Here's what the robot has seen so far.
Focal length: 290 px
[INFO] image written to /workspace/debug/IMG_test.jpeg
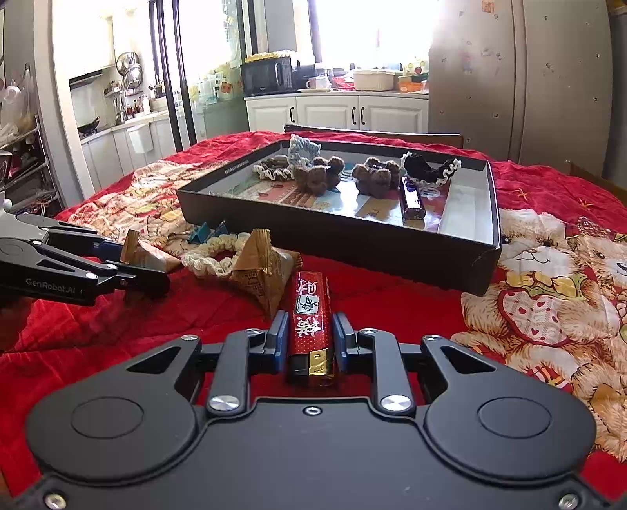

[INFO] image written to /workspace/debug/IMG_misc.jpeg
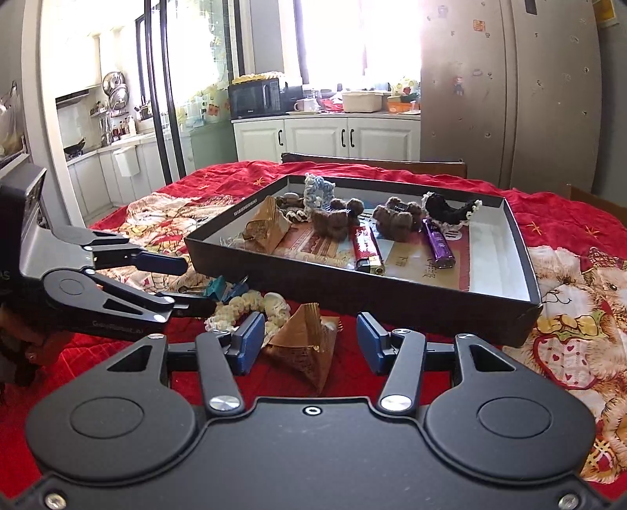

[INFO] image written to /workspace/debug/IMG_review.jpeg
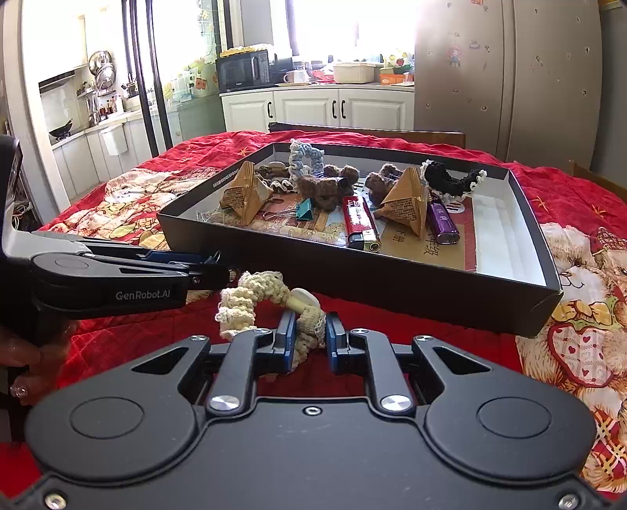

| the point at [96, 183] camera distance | 285.2 cm |
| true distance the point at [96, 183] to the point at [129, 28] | 200.9 cm |
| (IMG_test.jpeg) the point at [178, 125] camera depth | 173.2 cm |
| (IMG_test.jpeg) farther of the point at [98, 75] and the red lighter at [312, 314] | The point at [98, 75] |
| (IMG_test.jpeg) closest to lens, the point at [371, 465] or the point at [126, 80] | The point at [371, 465] |
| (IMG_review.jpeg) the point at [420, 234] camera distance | 23.2 cm |
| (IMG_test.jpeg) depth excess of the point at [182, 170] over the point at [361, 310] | 31.2 cm |
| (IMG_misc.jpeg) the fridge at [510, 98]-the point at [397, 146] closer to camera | The fridge at [510, 98] |
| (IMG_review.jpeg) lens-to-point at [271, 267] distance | 20.6 cm |
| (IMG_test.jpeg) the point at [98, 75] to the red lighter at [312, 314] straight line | 434.3 cm |
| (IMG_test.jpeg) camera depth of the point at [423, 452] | 4.0 cm |
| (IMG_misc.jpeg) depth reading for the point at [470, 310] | 17.3 cm |
